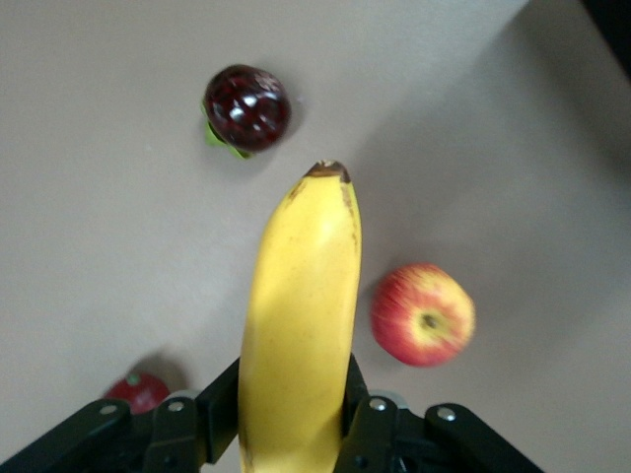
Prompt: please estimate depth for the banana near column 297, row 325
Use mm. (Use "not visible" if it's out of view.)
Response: About 120 millimeters

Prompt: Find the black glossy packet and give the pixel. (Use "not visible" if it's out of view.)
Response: not visible

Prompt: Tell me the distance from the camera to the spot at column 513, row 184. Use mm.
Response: About 311 millimeters

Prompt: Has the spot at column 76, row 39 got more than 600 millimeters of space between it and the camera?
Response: No

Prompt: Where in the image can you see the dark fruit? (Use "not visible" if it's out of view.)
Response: column 245, row 108

